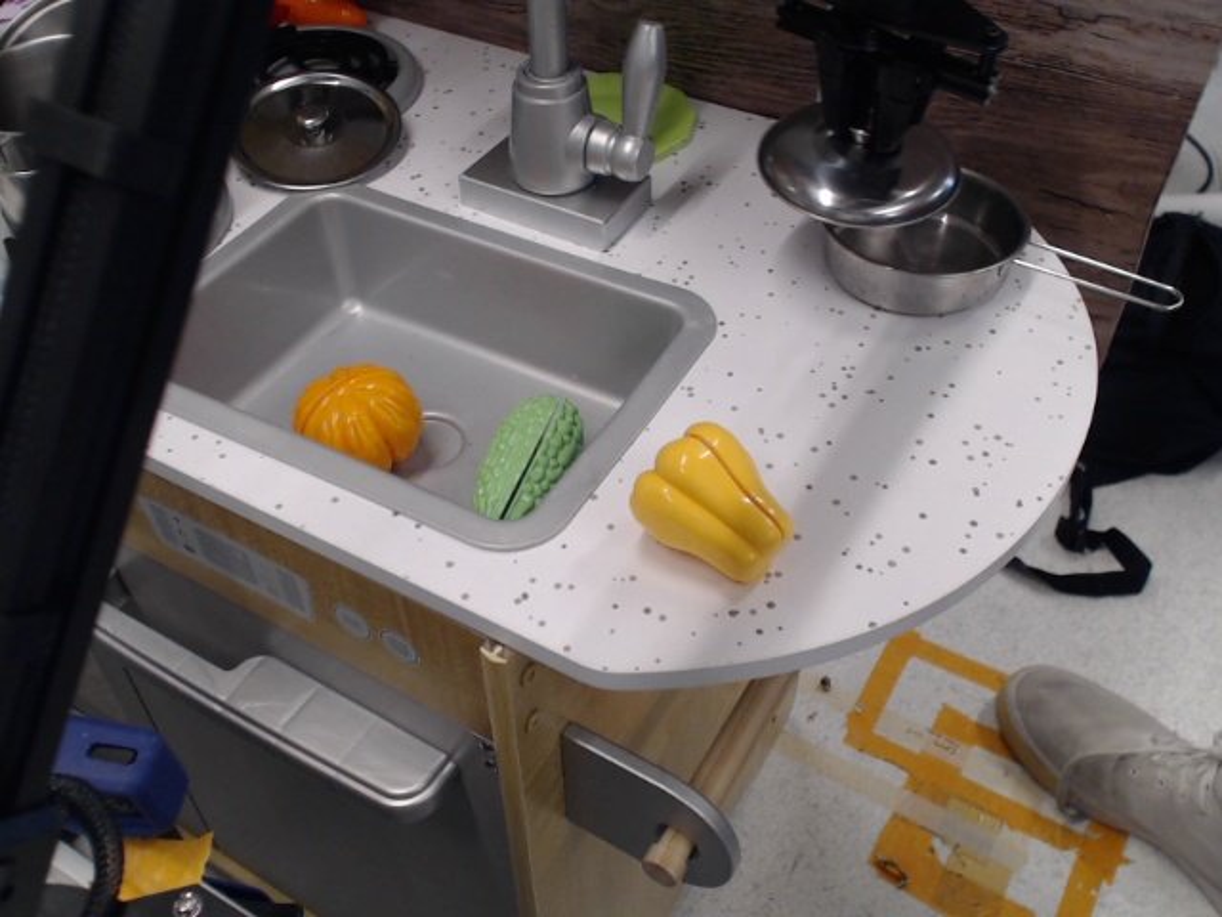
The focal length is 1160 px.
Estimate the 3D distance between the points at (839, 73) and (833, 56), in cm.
0.8
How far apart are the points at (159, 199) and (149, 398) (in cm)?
3.3
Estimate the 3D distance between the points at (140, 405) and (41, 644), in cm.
4.3
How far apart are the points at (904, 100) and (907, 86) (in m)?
0.007
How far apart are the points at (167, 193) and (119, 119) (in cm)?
1.3
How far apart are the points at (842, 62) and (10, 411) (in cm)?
40.5
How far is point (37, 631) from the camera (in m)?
0.189
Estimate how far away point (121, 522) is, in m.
0.197
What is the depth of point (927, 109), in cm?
51.8
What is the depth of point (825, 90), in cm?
51.6
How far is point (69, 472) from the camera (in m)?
0.183
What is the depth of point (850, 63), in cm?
50.5
